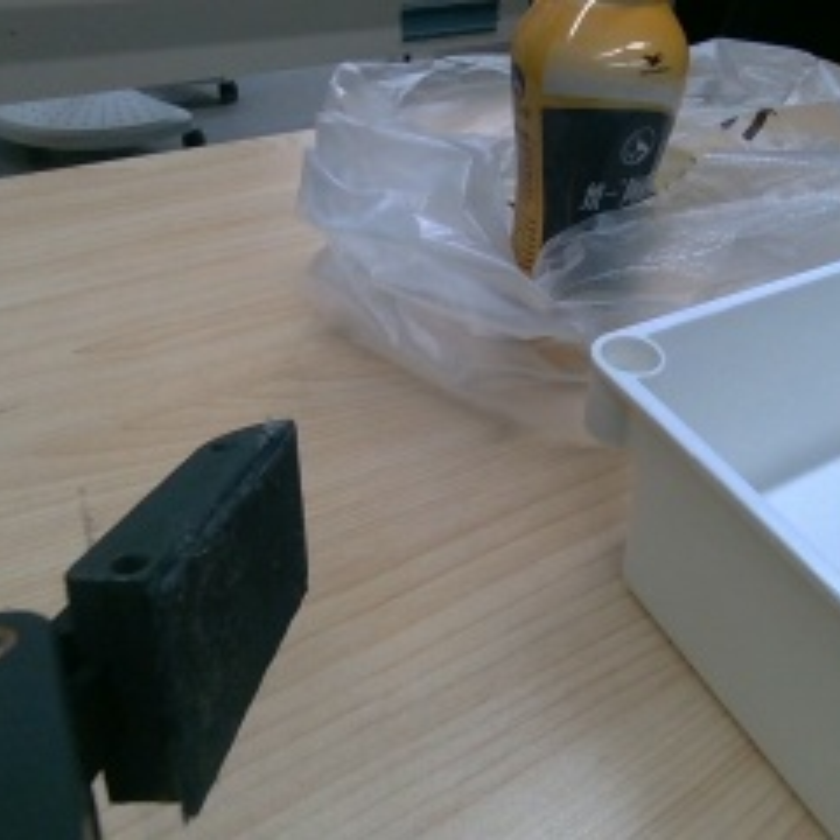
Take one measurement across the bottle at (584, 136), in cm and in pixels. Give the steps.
Actual span ≈ 5.1 cm
Edges: (516, 136), (670, 136)
Span in the image = 670 − 516 = 154 px
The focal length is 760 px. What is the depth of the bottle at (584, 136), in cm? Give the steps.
Distance from the camera = focal length × actual span ÷ span in the image = 760 × 5.1 ÷ 154 = 25.2 cm
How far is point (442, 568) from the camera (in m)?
0.24
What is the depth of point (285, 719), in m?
0.20
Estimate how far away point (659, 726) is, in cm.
20.6
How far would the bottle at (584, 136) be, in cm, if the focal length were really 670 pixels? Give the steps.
Distance from the camera = focal length × actual span ÷ span in the image = 670 × 5.1 ÷ 154 = 22.2 cm
